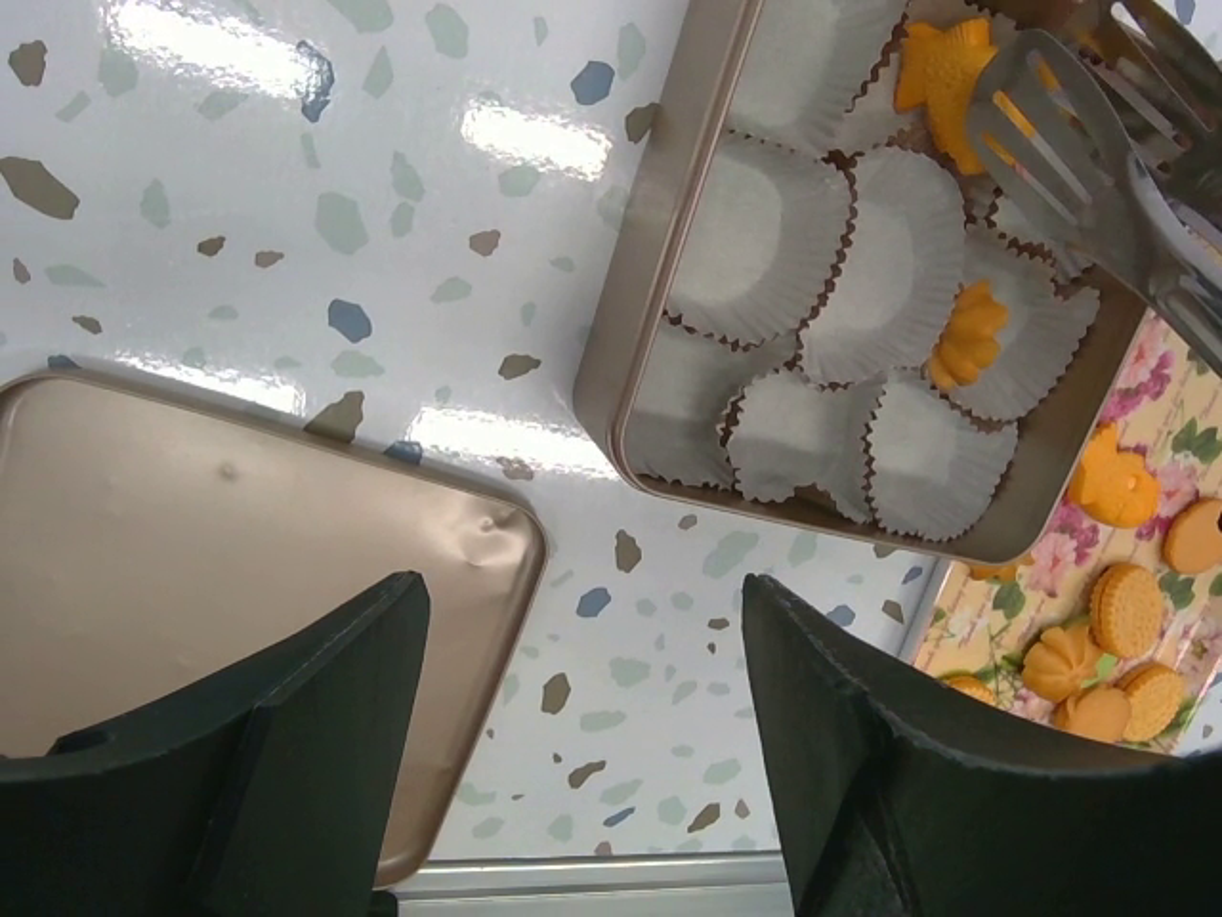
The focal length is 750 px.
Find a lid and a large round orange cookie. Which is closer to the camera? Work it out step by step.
Lid: pixel (176, 535), depth ≈ 25.6 cm
Large round orange cookie: pixel (1127, 600), depth ≈ 37.0 cm
Depths: 25.6 < 37.0
Closer to the camera: lid
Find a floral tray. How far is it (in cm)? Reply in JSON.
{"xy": [1165, 402], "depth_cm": 35.8}
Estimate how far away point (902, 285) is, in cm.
29.5
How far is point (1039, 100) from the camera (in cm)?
21.3
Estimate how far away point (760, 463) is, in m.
0.30
